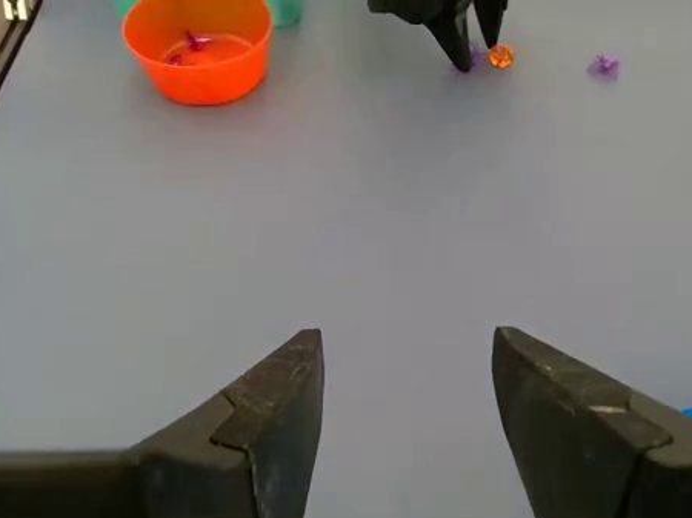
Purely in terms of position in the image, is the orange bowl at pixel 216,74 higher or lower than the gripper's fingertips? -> higher
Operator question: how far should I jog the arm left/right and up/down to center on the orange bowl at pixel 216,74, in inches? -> left by 5, then up by 3
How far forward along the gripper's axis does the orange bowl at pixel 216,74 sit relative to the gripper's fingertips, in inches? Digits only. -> 12
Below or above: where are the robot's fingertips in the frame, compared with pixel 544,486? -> above
